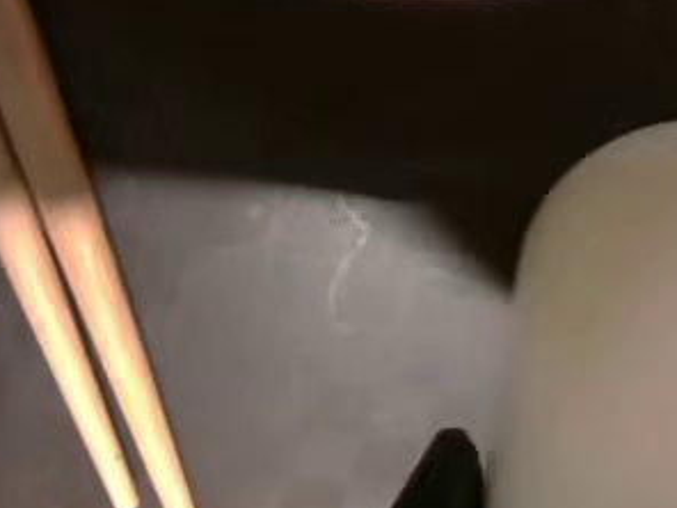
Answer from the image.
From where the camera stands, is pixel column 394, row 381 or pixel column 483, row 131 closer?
Pixel column 483, row 131.
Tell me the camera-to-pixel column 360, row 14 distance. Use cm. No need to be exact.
About 11 centimetres.
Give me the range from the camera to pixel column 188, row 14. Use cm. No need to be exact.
About 11 centimetres.
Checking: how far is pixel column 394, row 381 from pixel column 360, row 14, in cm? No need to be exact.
About 7 centimetres.
